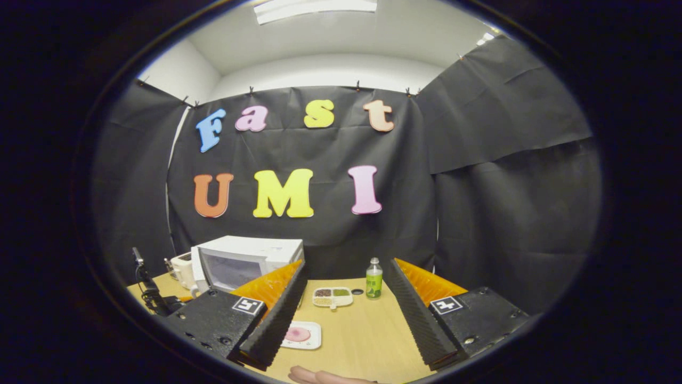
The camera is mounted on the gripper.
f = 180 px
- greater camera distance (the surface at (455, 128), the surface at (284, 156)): surface at (284, 156)
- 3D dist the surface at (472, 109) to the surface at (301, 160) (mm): 1015
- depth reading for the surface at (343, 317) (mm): 448
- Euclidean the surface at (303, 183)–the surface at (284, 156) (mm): 220
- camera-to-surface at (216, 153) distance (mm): 896
